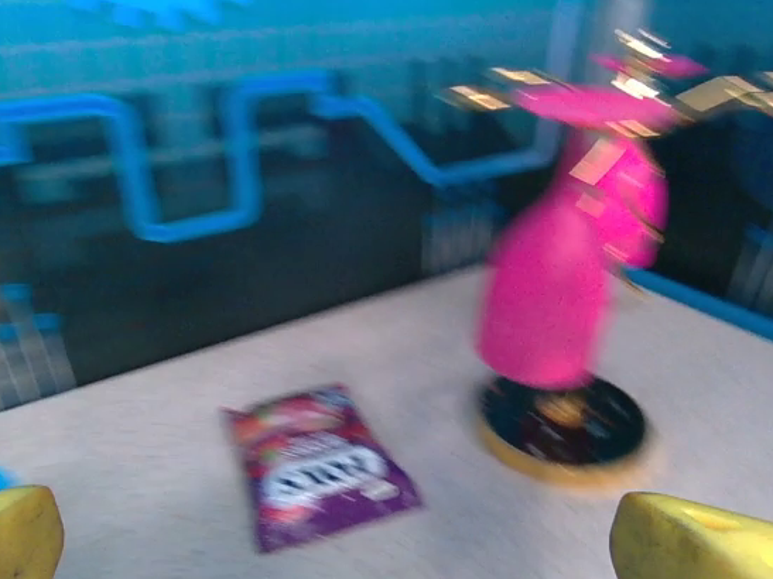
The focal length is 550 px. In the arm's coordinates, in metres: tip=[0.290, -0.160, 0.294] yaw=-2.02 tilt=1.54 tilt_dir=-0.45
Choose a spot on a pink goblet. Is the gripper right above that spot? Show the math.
Pink goblet: pixel (560, 291)
Going straight down, the gripper lands: below the picture
Gap right in the picture ≈ 0.133 m
Gap up in the picture ≈ 0.232 m
Picture right, in the arm's axes = (cos(yaw), sin(yaw)) = (cos(-2.02), sin(-2.02)) = (-0.434, -0.901)
Picture up, in the arm's axes = (-sin(yaw), cos(yaw)) = (0.901, -0.434)
Move = gap right × picture right + gap up × picture up = 0.133 × (-0.434, -0.901) + 0.232 × (0.901, -0.434) = (0.151, -0.221) m
New position = tip + move = (0.290, -0.160) + (0.151, -0.221) = (0.441, -0.381) m
Distance to move = √(0.151² + (-0.221)²) = 0.268 m
Lined up (within 0.02 m)? 0.268 ≥ 0.02, so no
